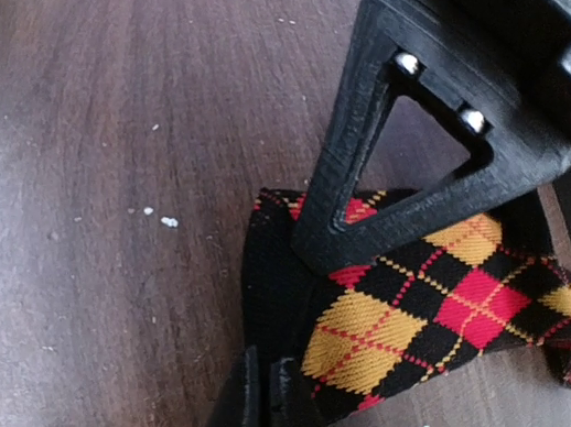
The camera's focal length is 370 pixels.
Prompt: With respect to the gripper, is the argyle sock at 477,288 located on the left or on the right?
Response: right

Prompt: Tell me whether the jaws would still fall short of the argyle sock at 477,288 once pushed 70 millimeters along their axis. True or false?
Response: false

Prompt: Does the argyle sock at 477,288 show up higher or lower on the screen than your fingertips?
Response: higher

